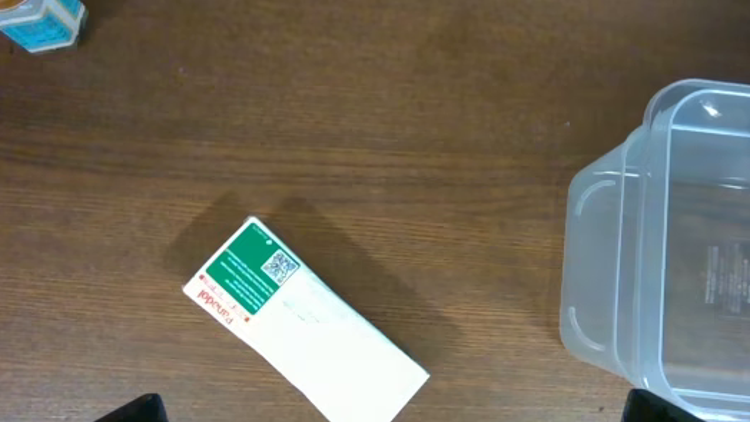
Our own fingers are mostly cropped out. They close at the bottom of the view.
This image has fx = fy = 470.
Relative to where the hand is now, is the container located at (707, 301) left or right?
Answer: right
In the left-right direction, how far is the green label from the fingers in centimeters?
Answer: left 7.2
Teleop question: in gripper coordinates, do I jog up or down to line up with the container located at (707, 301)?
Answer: down
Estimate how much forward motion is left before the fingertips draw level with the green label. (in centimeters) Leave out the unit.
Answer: 13.2
